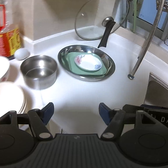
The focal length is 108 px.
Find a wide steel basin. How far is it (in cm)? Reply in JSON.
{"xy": [110, 65], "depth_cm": 39.0}
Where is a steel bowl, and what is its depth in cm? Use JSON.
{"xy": [39, 71], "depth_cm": 34.8}
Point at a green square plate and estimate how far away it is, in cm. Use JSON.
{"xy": [71, 62], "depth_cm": 40.2}
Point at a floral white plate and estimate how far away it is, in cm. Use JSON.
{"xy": [88, 62], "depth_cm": 41.5}
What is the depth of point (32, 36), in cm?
37.2
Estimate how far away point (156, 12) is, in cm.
48.6
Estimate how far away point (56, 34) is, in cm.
45.7
